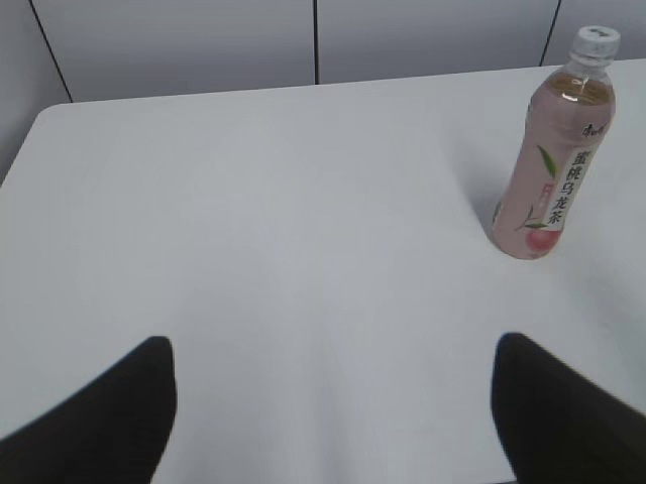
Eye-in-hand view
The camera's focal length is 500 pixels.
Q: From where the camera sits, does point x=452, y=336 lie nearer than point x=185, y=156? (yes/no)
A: Yes
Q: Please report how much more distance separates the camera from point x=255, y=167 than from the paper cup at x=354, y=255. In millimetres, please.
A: I don't see the paper cup anywhere in the frame.
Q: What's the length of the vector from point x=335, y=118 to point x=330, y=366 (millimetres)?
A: Roughly 345 mm.
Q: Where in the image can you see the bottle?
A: x=550, y=171
